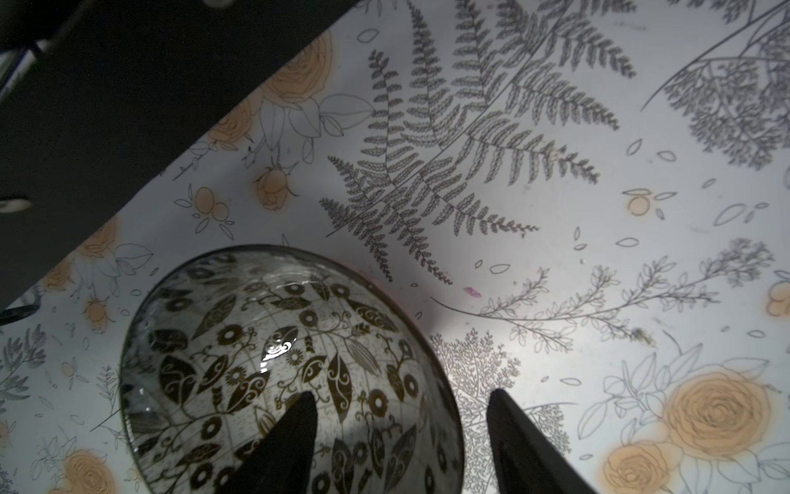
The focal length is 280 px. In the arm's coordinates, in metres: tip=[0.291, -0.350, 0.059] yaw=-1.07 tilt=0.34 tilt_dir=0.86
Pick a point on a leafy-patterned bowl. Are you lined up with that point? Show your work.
Leafy-patterned bowl: pixel (278, 363)
Where the gripper would land: (409, 342)
Error right in the picture ≈ -0.063 m
Error up in the picture ≈ -0.008 m
Picture right, in the arm's axes = (cos(yaw), sin(yaw)) = (cos(-1.07), sin(-1.07)) = (0.480, -0.877)
Picture up, in the arm's axes = (-sin(yaw), cos(yaw)) = (0.877, 0.480)
Move = error right * picture right + error up * picture up = -0.063 * (0.480, -0.877) + (-0.008) * (0.877, 0.480) = (-0.037, 0.051) m
Target = tip + move = (0.291, -0.350) + (-0.037, 0.051) = (0.254, -0.299) m
Length of the move = sqrt((-0.037)^2 + 0.051^2) = 0.063 m
Lined up (within 0.02 m)? 0.063 >= 0.02, so no
